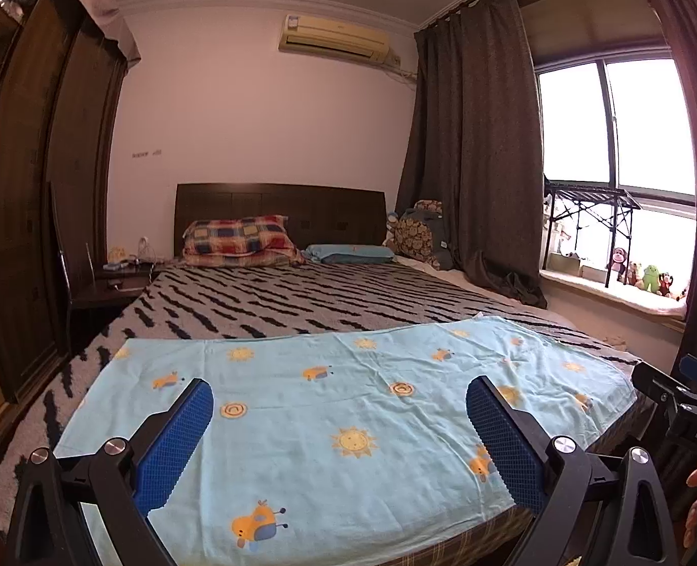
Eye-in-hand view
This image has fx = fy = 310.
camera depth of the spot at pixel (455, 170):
1740 millimeters
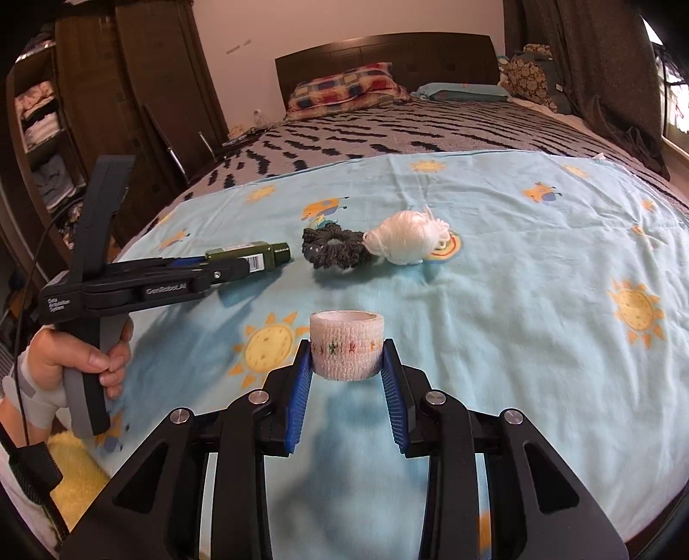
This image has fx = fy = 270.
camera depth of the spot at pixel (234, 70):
1348 millimeters
